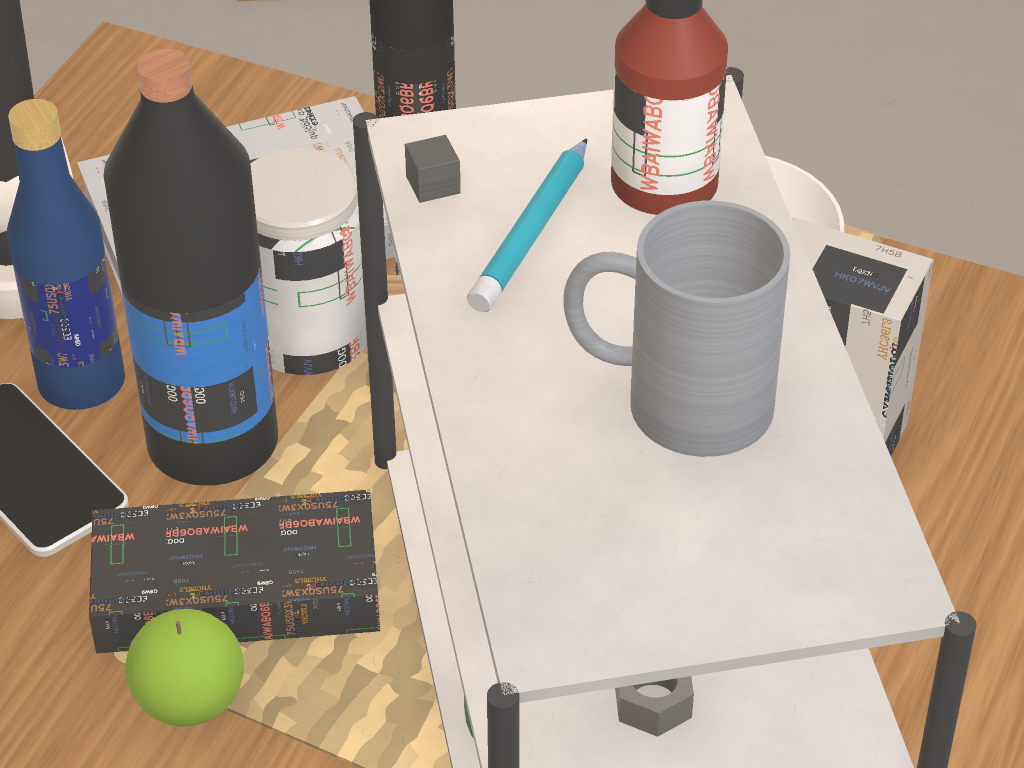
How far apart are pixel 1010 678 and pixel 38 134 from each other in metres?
0.68

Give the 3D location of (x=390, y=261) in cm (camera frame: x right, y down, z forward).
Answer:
(-8.8, -8.8, 175.1)

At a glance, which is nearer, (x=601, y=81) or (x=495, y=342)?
(x=495, y=342)

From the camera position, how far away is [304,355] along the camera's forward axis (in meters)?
1.64

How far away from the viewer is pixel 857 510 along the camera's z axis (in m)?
1.19

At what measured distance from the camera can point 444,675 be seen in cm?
147.0

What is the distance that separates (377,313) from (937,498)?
389 mm

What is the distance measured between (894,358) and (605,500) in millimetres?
375

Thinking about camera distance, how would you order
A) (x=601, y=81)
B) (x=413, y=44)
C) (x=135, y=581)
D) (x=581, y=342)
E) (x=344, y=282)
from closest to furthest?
(x=581, y=342) < (x=135, y=581) < (x=344, y=282) < (x=413, y=44) < (x=601, y=81)

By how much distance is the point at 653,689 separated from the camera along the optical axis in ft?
4.22

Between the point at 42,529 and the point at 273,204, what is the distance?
25.7 cm

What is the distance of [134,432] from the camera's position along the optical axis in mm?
1630

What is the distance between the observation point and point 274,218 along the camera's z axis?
5.151 feet

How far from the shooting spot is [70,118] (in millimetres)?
1868

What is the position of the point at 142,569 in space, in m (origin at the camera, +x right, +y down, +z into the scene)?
(-0.227, 0.114, 1.493)

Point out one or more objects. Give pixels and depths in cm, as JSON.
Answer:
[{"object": "jar", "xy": [310, 259], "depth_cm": 158.3}, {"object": "bottle", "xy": [61, 269], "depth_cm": 155.7}]

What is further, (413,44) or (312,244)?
(413,44)

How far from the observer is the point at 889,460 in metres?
1.21
